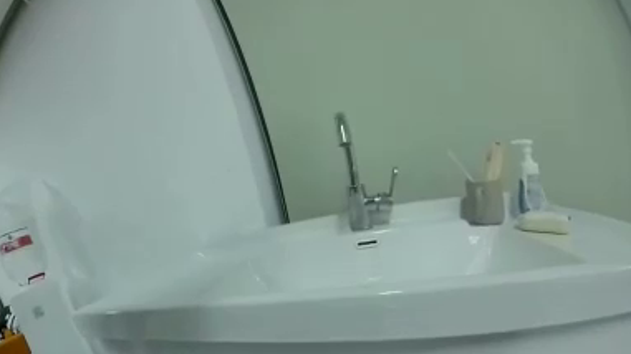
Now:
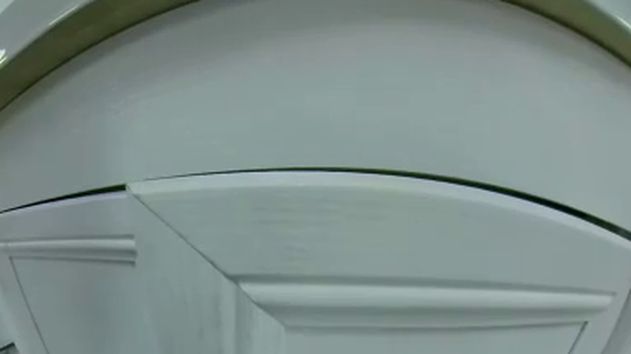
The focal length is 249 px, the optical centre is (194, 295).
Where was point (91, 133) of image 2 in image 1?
out of view
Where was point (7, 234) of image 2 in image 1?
out of view
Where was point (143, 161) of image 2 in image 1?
out of view
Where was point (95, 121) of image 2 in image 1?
out of view
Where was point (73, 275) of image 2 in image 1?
out of view
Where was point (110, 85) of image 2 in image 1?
out of view
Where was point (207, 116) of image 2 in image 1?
out of view
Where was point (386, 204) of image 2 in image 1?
out of view
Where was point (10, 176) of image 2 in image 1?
out of view
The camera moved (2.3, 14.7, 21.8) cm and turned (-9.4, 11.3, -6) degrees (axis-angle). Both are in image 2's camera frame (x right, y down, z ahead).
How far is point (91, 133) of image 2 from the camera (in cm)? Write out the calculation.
In image 1: out of view, so can't triangulate
Depth ~ 13.5 cm
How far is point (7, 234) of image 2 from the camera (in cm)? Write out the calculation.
In image 1: out of view, so can't triangulate
Depth ~ 22.9 cm
